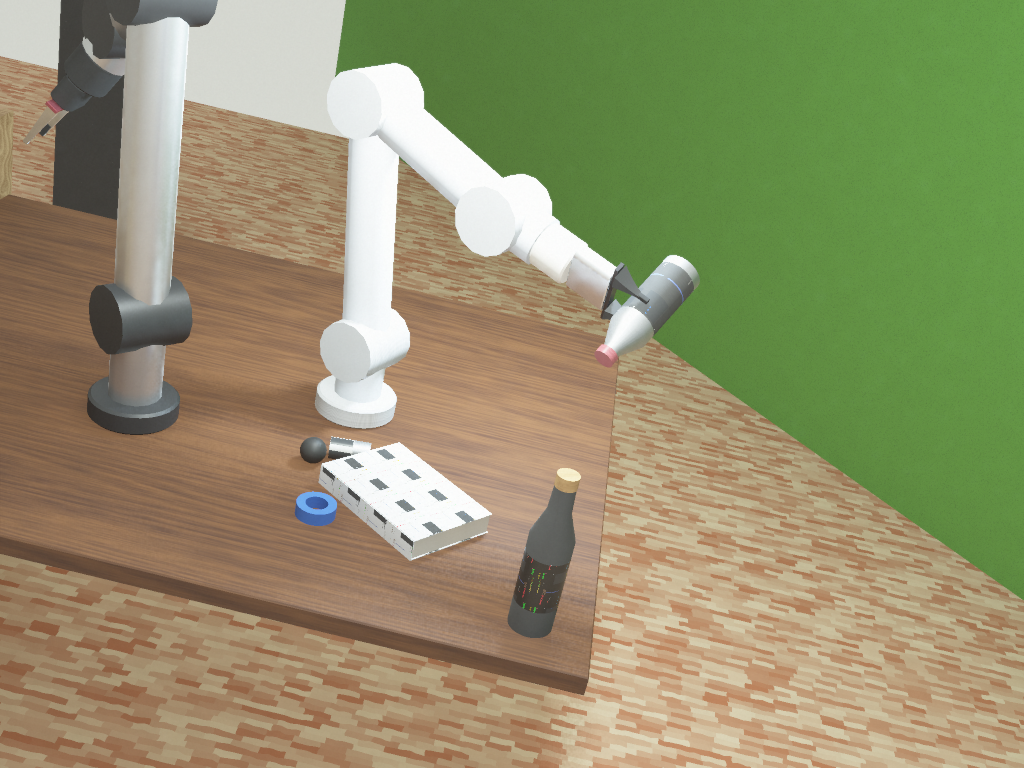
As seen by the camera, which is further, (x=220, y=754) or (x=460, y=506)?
(x=220, y=754)

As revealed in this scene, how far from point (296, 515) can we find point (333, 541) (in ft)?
0.236

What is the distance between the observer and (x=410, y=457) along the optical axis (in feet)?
6.125

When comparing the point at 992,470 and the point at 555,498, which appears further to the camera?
the point at 992,470

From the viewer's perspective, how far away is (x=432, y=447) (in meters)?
1.971

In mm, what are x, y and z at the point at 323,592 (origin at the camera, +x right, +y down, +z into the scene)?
(-242, 267, 1591)

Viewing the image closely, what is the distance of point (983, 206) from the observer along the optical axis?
354.7 cm

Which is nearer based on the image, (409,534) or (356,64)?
(409,534)

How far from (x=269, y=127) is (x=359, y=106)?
176.79 inches

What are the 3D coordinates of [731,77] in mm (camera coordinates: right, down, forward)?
(754, -1054, 4264)

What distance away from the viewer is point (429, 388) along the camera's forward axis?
2.148 meters

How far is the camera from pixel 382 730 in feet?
8.498

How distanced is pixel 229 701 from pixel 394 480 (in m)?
1.020

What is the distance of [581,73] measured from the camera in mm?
4894

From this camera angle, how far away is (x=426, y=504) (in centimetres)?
176.2

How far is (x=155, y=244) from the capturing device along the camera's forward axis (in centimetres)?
172.4

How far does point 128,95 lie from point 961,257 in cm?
269.2

